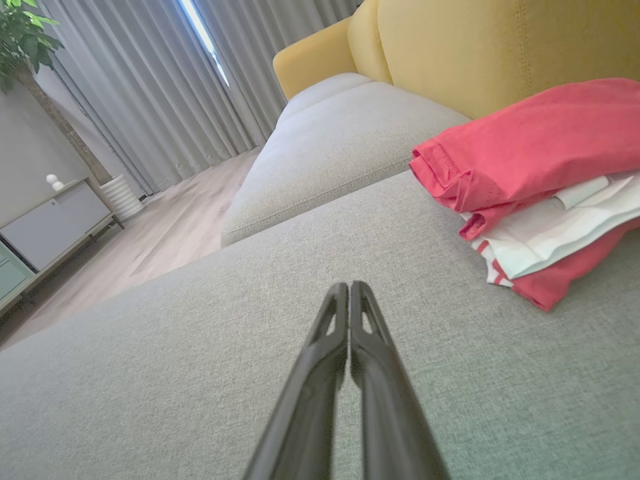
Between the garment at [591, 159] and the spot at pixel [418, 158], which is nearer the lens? It's the garment at [591, 159].
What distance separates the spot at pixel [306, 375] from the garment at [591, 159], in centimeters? About 19.0 cm, straight-line.
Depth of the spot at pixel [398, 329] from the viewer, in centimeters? That's 19.2 cm.
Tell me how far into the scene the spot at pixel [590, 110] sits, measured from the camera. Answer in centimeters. Roughly 20.3 cm from the viewpoint.
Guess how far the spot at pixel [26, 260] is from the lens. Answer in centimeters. Somewhere near 206.9 cm.
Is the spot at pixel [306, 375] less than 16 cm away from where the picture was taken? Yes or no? Yes.
